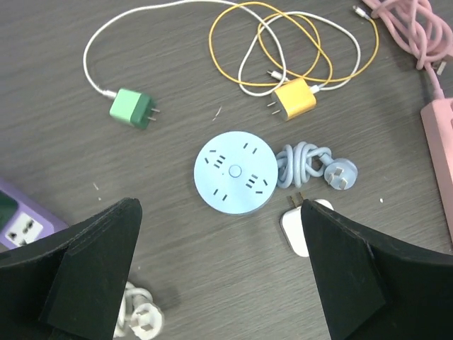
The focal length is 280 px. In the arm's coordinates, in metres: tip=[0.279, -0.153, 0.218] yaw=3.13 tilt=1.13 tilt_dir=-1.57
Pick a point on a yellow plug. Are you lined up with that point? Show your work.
Yellow plug: at (294, 99)
Spot straight below the gripper: (226, 227)
Gap right in the picture ≈ 0.088 m
Gap up in the picture ≈ 0.157 m
Picture right, in the arm's axes = (cos(yaw), sin(yaw)) = (cos(3.13), sin(3.13)) = (-1.000, 0.012)
Picture up, in the arm's axes = (-sin(yaw), cos(yaw)) = (-0.012, -1.000)
Move = gap right × picture right + gap up × picture up = 0.088 × (-1.000, 0.012) + 0.157 × (-0.012, -1.000) = (-0.090, -0.156) m
Target = tip + move = (0.279, -0.153) + (-0.090, -0.156) = (0.189, -0.309) m
Distance to move = √((-0.090)² + (-0.156)²) = 0.180 m
Lined up (within 0.02 m)? 0.180 ≥ 0.02, so no
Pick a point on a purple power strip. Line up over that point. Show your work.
Purple power strip: at (32, 223)
Spot straight below the gripper: (226, 227)
Gap right in the picture ≈ -0.226 m
Gap up in the picture ≈ 0.003 m
Picture right, in the arm's axes = (cos(yaw), sin(yaw)) = (cos(3.13), sin(3.13)) = (-1.000, 0.012)
Picture up, in the arm's axes = (-sin(yaw), cos(yaw)) = (-0.012, -1.000)
Move = gap right × picture right + gap up × picture up = -0.226 × (-1.000, 0.012) + 0.003 × (-0.012, -1.000) = (0.226, -0.006) m
Target = tip + move = (0.279, -0.153) + (0.226, -0.006) = (0.505, -0.159) m
Distance to move = √(0.226² + (-0.006)²) = 0.226 m
Lined up before the move (within 0.02 m)? 0.226 ≥ 0.02, so no
